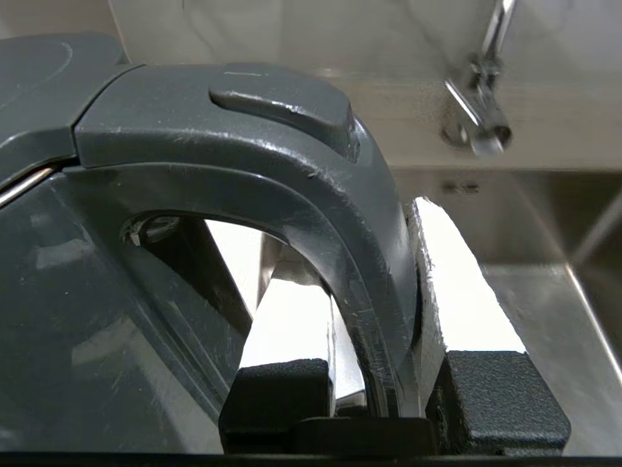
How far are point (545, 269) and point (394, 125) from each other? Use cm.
It's about 35.5 cm.
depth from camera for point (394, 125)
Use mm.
562 mm.
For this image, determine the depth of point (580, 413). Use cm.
The depth is 52.9 cm.
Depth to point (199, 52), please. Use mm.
Roughly 514 mm.
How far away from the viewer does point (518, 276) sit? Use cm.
About 66.5 cm from the camera.
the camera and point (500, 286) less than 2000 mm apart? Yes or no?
yes
